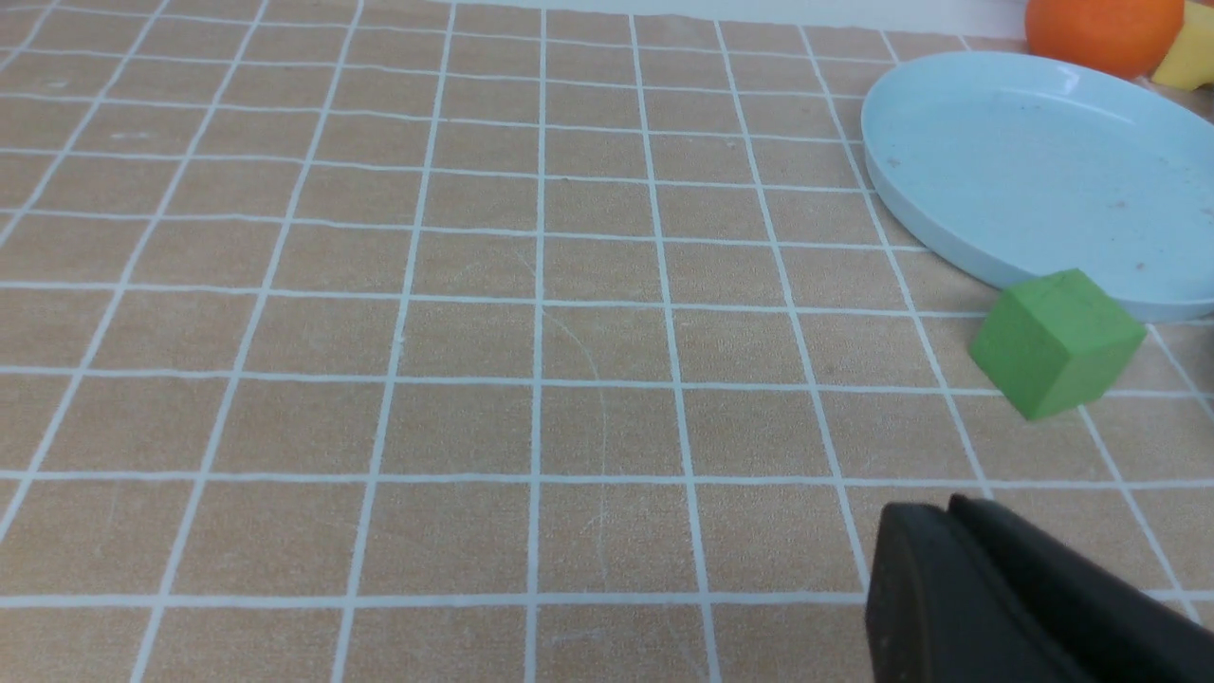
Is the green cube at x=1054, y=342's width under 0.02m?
Nope
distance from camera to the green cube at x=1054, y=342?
26.6cm from the camera.
